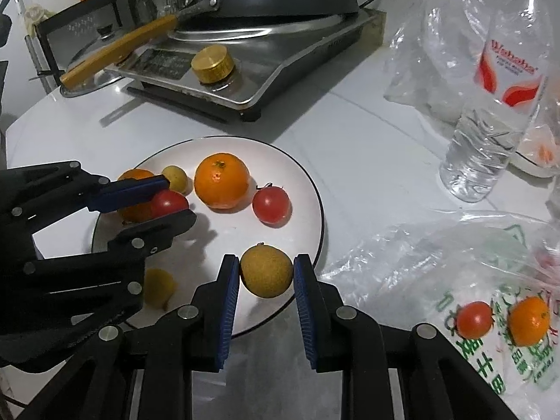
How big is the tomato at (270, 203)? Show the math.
Actual span ≈ 2.8 cm
Edges: (262, 187), (280, 222)
Span in the image = √((280 − 262)² + (222 − 187)²) = 39 px
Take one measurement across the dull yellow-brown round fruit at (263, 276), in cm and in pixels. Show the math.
Actual span ≈ 2.3 cm
Edges: (255, 294), (276, 248)
Span in the image = √((276 − 255)² + (294 − 248)²) = 51 px
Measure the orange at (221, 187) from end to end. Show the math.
Actual span ≈ 4.2 cm
Edges: (221, 153), (221, 209)
Span in the image = 209 − 153 = 56 px
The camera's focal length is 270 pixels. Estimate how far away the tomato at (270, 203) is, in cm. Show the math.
Distance = focal length × actual span / span in the image = 270 × 2.8 / 39 = 19.4 cm
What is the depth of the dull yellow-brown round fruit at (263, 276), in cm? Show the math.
Distance = focal length × actual span / span in the image = 270 × 2.3 / 51 = 12.2 cm
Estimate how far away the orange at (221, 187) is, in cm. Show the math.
Distance = focal length × actual span / span in the image = 270 × 4.2 / 56 = 20.2 cm
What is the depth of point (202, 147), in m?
0.24
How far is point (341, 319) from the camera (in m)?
0.07
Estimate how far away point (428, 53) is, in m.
0.23
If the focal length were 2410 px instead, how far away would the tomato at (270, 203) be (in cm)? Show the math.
Distance = focal length × actual span / span in the image = 2410 × 2.8 / 39 = 173.0 cm
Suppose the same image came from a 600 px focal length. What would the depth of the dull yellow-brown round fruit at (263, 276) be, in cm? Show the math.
Distance = focal length × actual span / span in the image = 600 × 2.3 / 51 = 27.1 cm
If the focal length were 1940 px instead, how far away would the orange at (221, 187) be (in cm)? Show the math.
Distance = focal length × actual span / span in the image = 1940 × 4.2 / 56 = 145.5 cm
